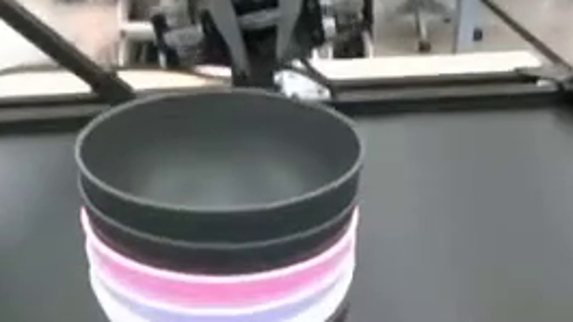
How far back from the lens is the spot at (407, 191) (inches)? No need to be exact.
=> About 25 inches from the camera.
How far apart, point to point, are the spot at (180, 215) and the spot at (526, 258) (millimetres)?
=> Straight line: 331 millimetres.
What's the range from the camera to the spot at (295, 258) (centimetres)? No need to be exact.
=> 33 centimetres from the camera.
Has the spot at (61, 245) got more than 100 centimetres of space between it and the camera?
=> No.
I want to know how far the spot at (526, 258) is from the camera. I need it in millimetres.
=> The spot at (526, 258) sits about 538 millimetres away.
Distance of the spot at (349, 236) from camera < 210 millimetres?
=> No.
